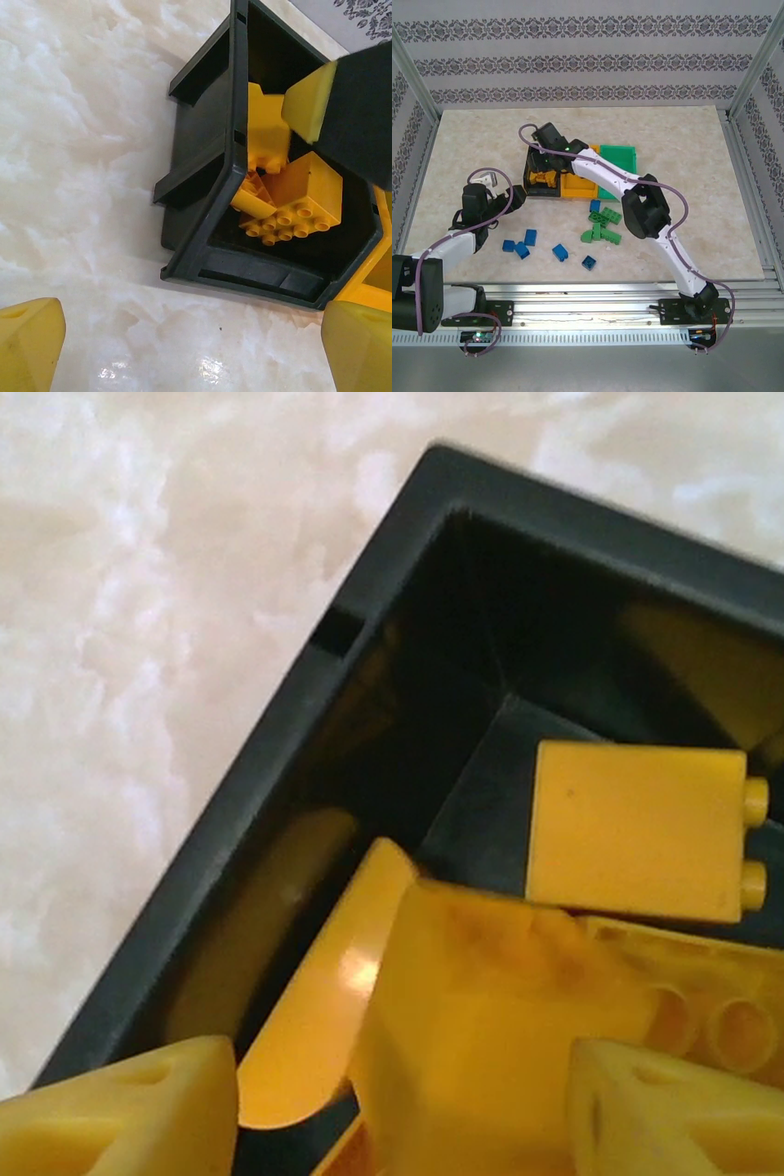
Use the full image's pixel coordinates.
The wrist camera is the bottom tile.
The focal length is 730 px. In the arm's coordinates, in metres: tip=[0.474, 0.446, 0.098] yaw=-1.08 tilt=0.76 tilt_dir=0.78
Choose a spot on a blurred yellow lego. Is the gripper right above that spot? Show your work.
Blurred yellow lego: at (490, 1034)
Going straight down, the gripper lands at: (440, 1060)
Offset right in the image ≈ 0.008 m
Offset up in the image ≈ 0.004 m
Image right, in the arm's axes = (cos(yaw), sin(yaw)) = (cos(-1.08), sin(-1.08)) = (0.471, -0.882)
Image up, in the arm's axes = (-sin(yaw), cos(yaw)) = (0.882, 0.471)
Move = offset right · image right + offset up · image up = 0.008 · (0.471, -0.882) + 0.004 · (0.882, 0.471) = (0.007, -0.005) m
Target = tip + move = (0.474, 0.446) + (0.007, -0.005) = (0.481, 0.441) m
Length of the move = √(0.007² + (-0.005)²) = 0.009 m
Lined up (within 0.02 m)? 0.009 < 0.02, so yes
